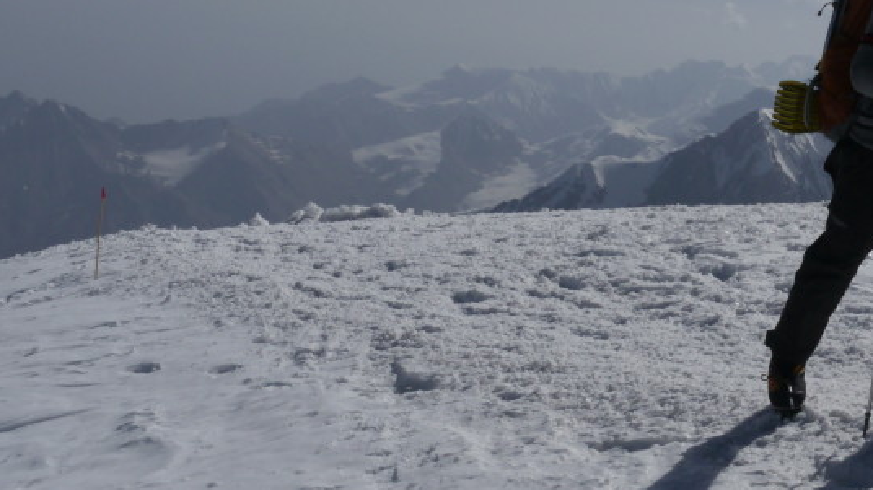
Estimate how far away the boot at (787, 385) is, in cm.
747.0
